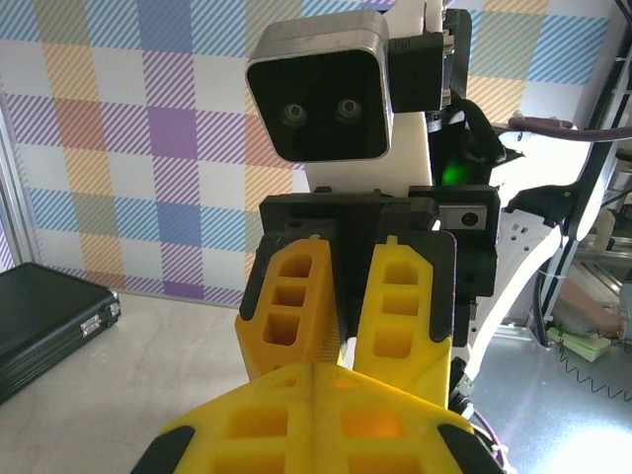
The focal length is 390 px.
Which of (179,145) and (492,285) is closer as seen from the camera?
(492,285)

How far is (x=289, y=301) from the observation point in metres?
0.126

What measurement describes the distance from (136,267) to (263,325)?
77.9 centimetres

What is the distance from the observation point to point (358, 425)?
0.240 feet

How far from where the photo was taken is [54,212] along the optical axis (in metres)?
0.781

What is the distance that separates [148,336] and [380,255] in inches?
23.79

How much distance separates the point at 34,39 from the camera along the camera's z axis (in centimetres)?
64.9

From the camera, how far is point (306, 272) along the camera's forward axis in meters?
0.133

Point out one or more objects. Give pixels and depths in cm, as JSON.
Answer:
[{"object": "case", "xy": [49, 311], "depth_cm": 56.9}]

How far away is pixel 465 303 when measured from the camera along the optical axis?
0.158 meters

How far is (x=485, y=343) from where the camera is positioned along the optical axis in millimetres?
409

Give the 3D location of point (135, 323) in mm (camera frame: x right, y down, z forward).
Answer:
(-298, 145, 659)

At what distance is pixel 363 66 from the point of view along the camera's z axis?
109 millimetres

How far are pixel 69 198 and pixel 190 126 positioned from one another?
305 mm

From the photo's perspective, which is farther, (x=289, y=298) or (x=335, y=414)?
(x=289, y=298)

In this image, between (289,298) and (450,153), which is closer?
(289,298)

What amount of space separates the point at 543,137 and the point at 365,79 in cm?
26.1

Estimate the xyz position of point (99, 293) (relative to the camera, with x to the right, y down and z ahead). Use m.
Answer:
(-0.339, 0.089, 0.618)
